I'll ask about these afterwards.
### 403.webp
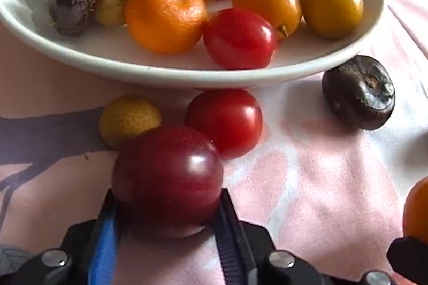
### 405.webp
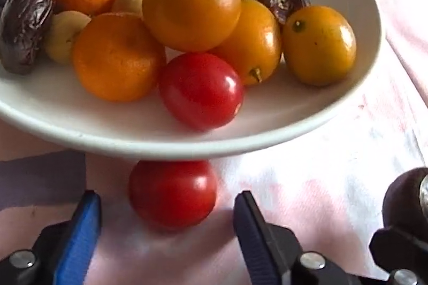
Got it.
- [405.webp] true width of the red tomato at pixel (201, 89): 1 inch.
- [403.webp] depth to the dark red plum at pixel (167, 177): 4 inches.
